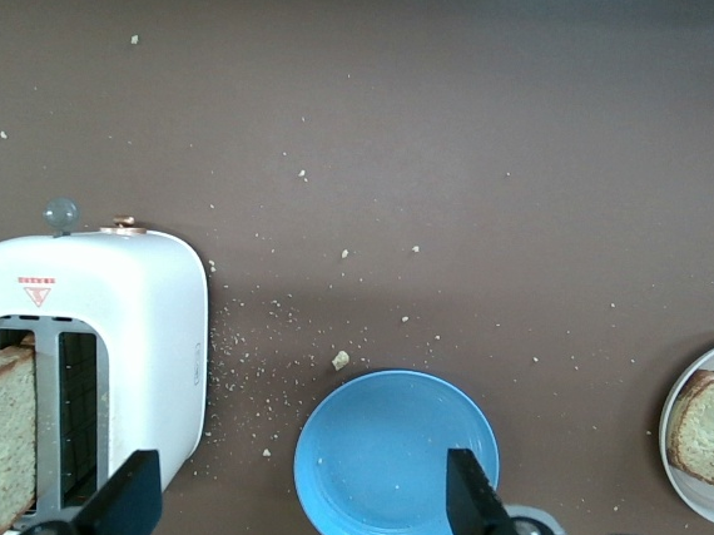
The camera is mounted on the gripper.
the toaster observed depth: 31.2 cm
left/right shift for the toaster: 13.6 cm to the left
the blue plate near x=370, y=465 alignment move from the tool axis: 4.4 cm to the right / 15.5 cm down
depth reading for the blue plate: 48.5 cm
